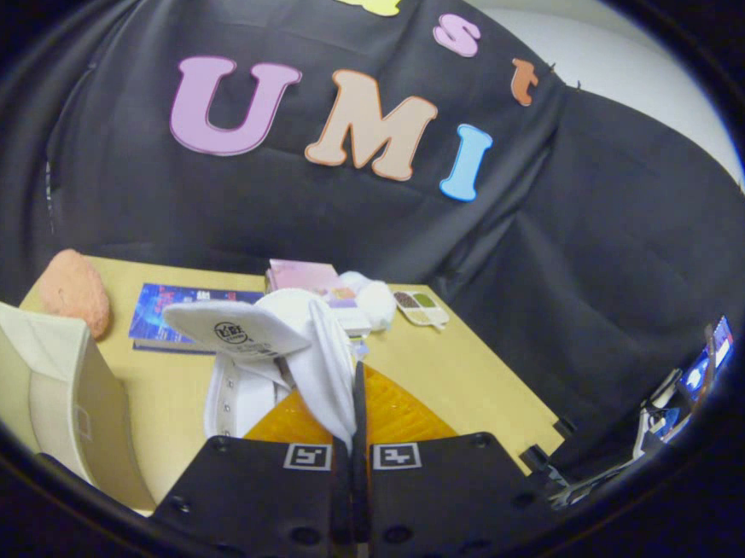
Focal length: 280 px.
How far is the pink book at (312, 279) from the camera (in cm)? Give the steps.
Physical span ≈ 19.4 cm
Endpoints: (270, 267), (353, 292)
Span in pixels = √((353 − 270)² + (292 − 267)²) = 87 px
Distance = focal length × physical span ÷ span in pixels = 280 × 19.4 ÷ 87 = 62.4 cm
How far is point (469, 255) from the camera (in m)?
1.11
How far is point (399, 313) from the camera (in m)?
0.77
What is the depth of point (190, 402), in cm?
31.8
